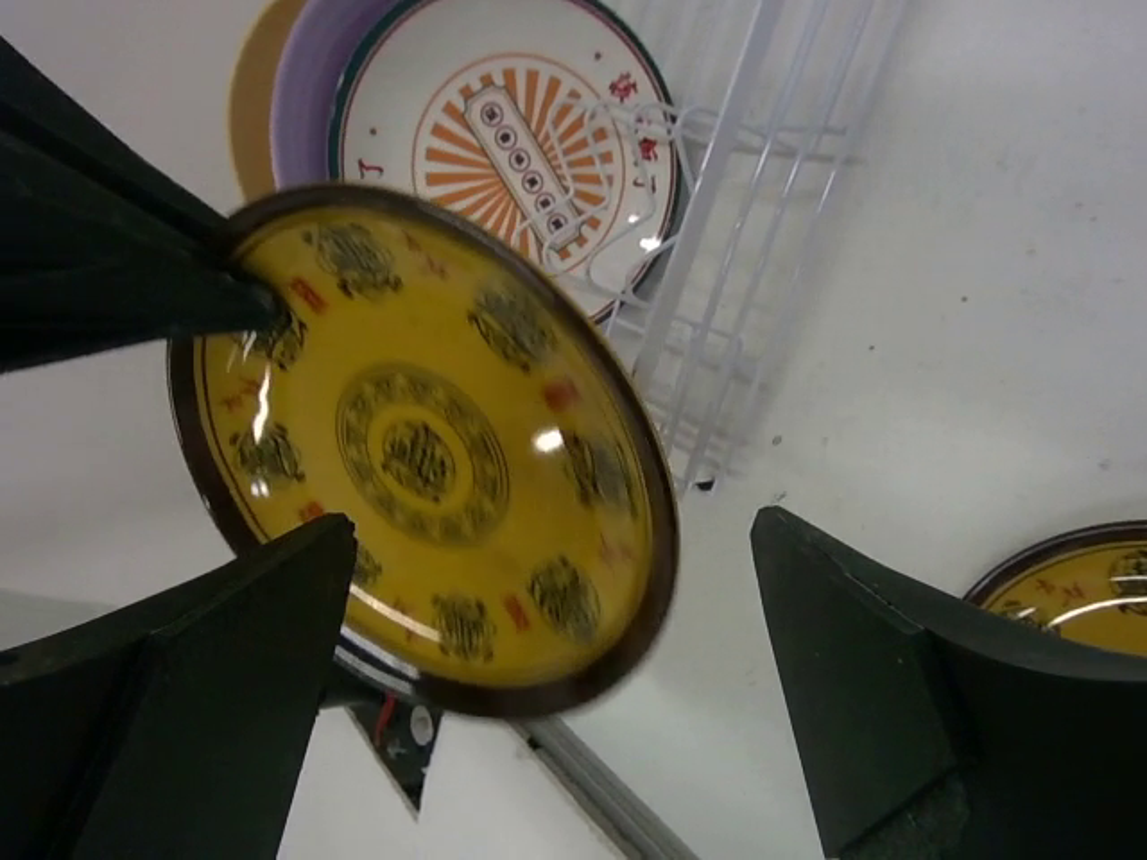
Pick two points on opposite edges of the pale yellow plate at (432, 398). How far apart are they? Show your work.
Actual size ≈ 14.4 cm
Edges: (228, 245), (633, 663)
Size in pixels = √((633 - 228)² + (663 - 245)²) = 582 px
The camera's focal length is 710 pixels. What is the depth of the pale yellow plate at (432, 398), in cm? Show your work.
Depth = focal length × actual size / size in pixels = 710 × 14.4 / 582 = 17.6 cm
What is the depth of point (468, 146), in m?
0.358
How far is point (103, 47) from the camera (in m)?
0.606
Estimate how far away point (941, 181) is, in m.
0.288
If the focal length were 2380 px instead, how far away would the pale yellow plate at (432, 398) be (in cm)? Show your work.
Depth = focal length × actual size / size in pixels = 2380 × 14.4 / 582 = 58.9 cm
